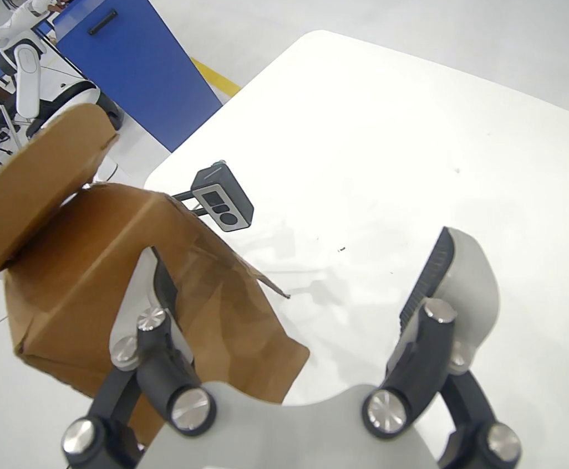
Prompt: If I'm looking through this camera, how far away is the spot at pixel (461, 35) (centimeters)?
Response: The camera is 138.4 centimeters from the spot at pixel (461, 35).

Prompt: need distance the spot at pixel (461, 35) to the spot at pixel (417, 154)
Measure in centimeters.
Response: Around 157.9 centimeters.

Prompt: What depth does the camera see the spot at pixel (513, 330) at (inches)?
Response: Approximately 11.5 inches.

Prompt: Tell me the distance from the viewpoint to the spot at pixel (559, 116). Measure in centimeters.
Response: About 36.8 centimeters from the camera.

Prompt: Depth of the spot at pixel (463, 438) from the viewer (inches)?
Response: That's 2.7 inches.

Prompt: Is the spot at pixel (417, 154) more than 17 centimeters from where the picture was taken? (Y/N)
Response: Y

